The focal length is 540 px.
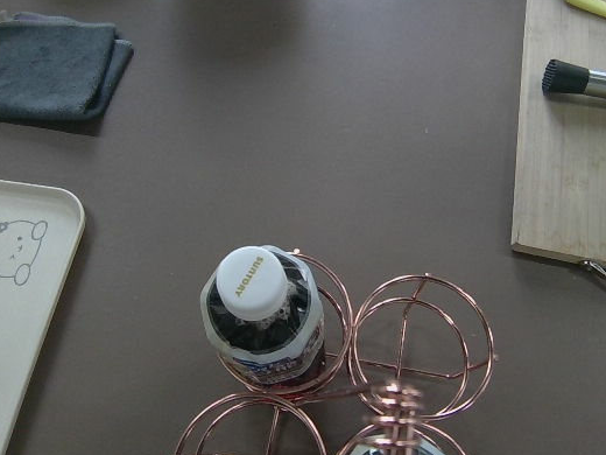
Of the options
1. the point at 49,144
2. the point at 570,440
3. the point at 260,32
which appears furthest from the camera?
the point at 260,32

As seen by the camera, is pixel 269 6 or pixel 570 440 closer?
pixel 570 440

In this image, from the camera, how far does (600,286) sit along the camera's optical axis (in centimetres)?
46.4

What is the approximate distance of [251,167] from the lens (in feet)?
1.69

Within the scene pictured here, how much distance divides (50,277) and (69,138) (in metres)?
0.14

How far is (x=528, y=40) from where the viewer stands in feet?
1.88

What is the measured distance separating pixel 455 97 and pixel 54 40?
41.5 centimetres

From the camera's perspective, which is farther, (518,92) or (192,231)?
(518,92)

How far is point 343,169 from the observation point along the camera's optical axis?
0.51 meters

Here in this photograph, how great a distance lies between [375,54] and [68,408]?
1.434 feet

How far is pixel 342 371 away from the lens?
437mm

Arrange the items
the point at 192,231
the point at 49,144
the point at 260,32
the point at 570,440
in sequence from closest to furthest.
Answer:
1. the point at 570,440
2. the point at 192,231
3. the point at 49,144
4. the point at 260,32

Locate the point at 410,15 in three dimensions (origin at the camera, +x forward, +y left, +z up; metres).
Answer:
(0.591, -0.119, 0.234)

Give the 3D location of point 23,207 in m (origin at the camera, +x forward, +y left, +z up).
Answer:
(0.497, 0.250, 0.018)

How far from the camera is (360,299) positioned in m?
0.46

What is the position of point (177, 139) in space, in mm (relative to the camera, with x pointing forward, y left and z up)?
(528, 120, 85)

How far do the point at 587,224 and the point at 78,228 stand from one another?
0.45 meters

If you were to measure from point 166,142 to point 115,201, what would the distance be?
0.07m

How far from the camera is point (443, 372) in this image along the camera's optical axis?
0.44m

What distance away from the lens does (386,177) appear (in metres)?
0.51

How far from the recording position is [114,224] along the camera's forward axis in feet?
1.61

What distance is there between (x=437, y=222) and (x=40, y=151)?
14.90 inches
